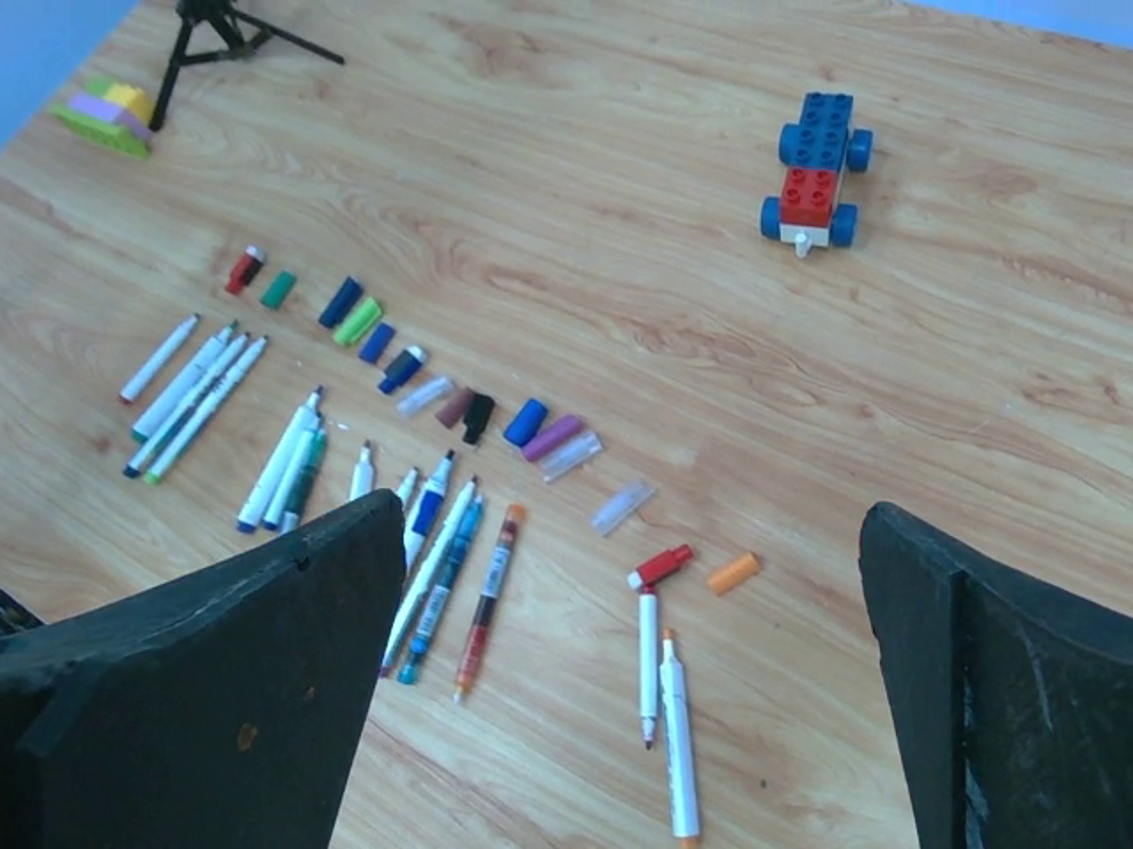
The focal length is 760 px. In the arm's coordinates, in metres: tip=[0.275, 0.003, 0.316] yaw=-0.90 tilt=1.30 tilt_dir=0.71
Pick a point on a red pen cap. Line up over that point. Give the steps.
Red pen cap: pixel (666, 561)
Spot straight below the gripper: (730, 671)
Error right in the image: about -0.035 m
Error up in the image: about 0.061 m
Image right, in the arm's axes = (cos(yaw), sin(yaw)) = (cos(-0.90), sin(-0.90)) = (0.622, -0.783)
Image up, in the arm's axes = (-sin(yaw), cos(yaw)) = (0.783, 0.622)
Move = error right * image right + error up * image up = -0.035 * (0.622, -0.783) + 0.061 * (0.783, 0.622) = (0.026, 0.065) m
Goal = tip + move = (0.275, 0.003) + (0.026, 0.065) = (0.301, 0.068) m
Distance to move = sqrt(0.026^2 + 0.065^2) = 0.070 m
Lined up to begin with (within 0.02 m)? 0.070 >= 0.02, so no
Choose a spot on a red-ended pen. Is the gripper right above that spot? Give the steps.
Red-ended pen: pixel (473, 650)
Spot straight below the gripper: (730, 671)
Error right in the image: about -0.151 m
Error up in the image: about 0.014 m
Image right, in the arm's axes = (cos(yaw), sin(yaw)) = (cos(-0.90), sin(-0.90)) = (0.622, -0.783)
Image up, in the arm's axes = (-sin(yaw), cos(yaw)) = (0.783, 0.622)
Move = error right * image right + error up * image up = -0.151 * (0.622, -0.783) + 0.014 * (0.783, 0.622) = (-0.083, 0.127) m
Goal = tip + move = (0.275, 0.003) + (-0.083, 0.127) = (0.192, 0.130) m
Distance to move = sqrt((-0.083)^2 + 0.127^2) = 0.152 m
Lined up (within 0.02 m)? 0.152 >= 0.02, so no
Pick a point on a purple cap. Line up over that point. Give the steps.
Purple cap: pixel (551, 437)
Spot straight below the gripper: (730, 671)
Error right in the image: about -0.110 m
Error up in the image: about 0.145 m
Image right, in the arm's axes = (cos(yaw), sin(yaw)) = (cos(-0.90), sin(-0.90)) = (0.622, -0.783)
Image up, in the arm's axes = (-sin(yaw), cos(yaw)) = (0.783, 0.622)
Move = error right * image right + error up * image up = -0.110 * (0.622, -0.783) + 0.145 * (0.783, 0.622) = (0.045, 0.176) m
Goal = tip + move = (0.275, 0.003) + (0.045, 0.176) = (0.320, 0.179) m
Distance to move = sqrt(0.045^2 + 0.176^2) = 0.182 m
Lined up to begin with (within 0.02 m)? 0.182 >= 0.02, so no
